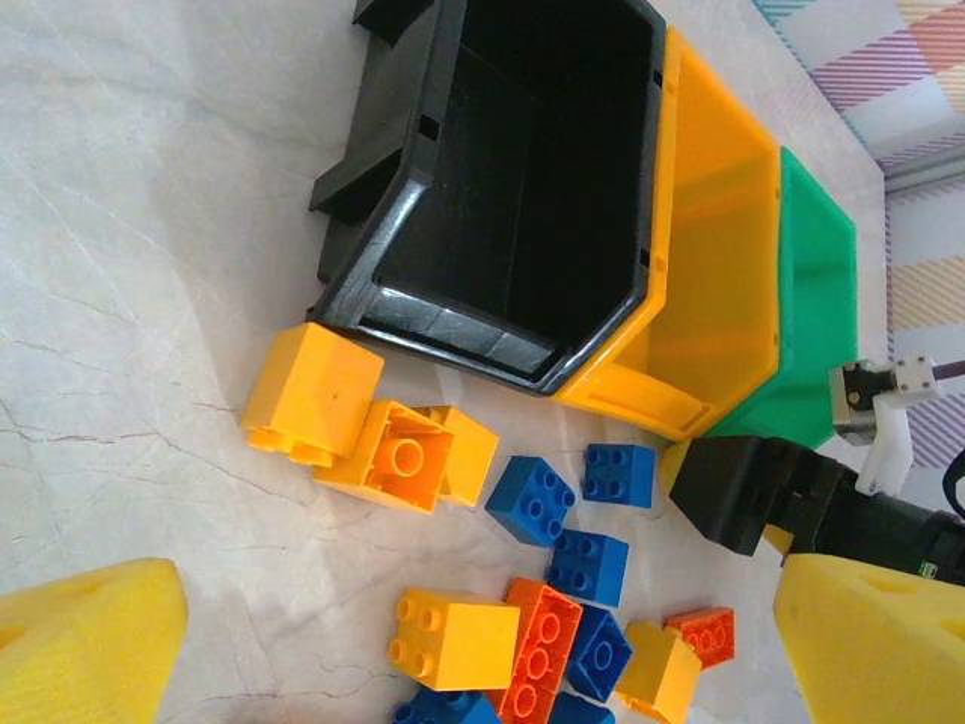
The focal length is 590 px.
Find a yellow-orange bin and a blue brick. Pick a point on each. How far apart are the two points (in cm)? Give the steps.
Yellow-orange bin: at (695, 350), depth ~ 34.9 cm
Blue brick: at (531, 501), depth ~ 26.9 cm
Difference in the image plane ~ 12.6 cm
Depth difference = 34.9 - 26.9 = 8.0 cm
Straight-line distance = sqrt(difference in the image plane**2 + depth difference**2) = sqrt(12.6**2 + 8.0**2) = 14.9 cm
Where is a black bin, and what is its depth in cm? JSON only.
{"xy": [487, 199], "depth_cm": 29.7}
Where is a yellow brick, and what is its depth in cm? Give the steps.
Pixel: (454, 644)
Opposite edges: (397, 635), (515, 650)
Apparent span = sqrt((515 - 397)**2 + (650 - 635)**2) = 119 px
Actual span ~ 4.9 cm
Depth = focal length * actual span / apparent span = 590 * 4.9 / 119 = 24.3 cm
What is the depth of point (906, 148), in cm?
74.1
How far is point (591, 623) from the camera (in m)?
0.293
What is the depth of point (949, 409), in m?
0.694
